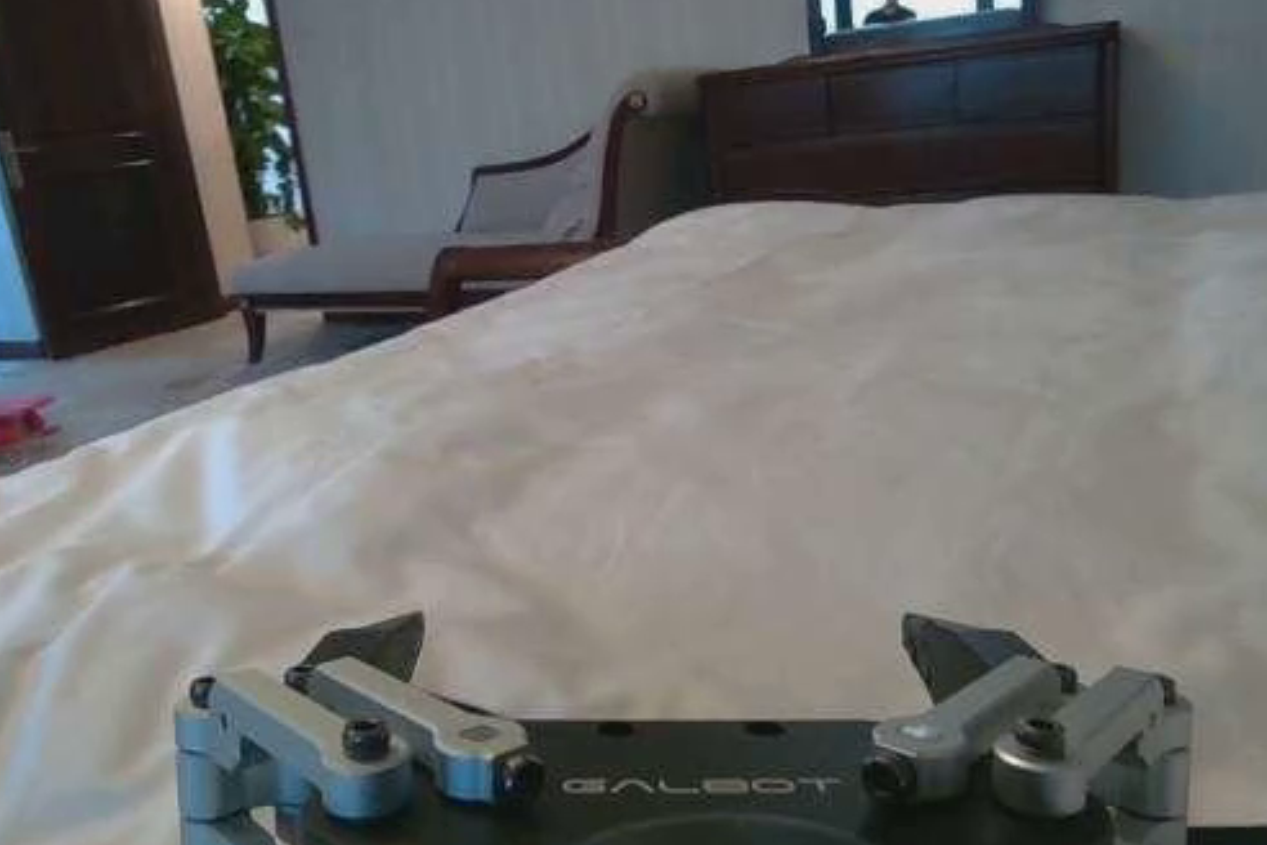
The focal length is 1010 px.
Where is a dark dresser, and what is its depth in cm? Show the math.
Location: (1008, 112)
Edges: (705, 127), (1117, 107)
Span in pixels = sqrt((1117 - 705)^2 + (127 - 107)^2) = 412 px
True span: about 112.7 cm
Distance from the camera = focal length * true span / span in pixels = 1010 * 112.7 / 412 = 276.3 cm
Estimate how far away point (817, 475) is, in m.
0.47
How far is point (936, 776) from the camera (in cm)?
12.3
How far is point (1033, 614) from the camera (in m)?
0.35
